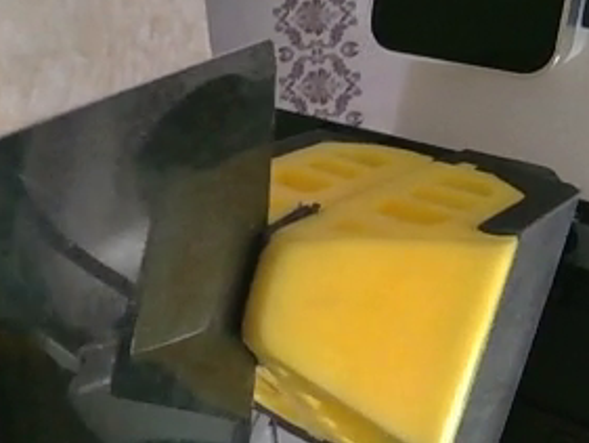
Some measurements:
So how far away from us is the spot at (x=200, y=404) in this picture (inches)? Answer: Around 3.8 in.
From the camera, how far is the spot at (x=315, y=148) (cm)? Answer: I'd estimate 15.6 cm.
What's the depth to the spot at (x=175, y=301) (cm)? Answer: 8.6 cm from the camera.
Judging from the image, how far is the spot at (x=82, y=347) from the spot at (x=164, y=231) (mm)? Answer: Roughly 14 mm in a straight line.
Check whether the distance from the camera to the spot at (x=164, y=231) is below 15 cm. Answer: yes
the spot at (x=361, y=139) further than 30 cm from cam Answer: no
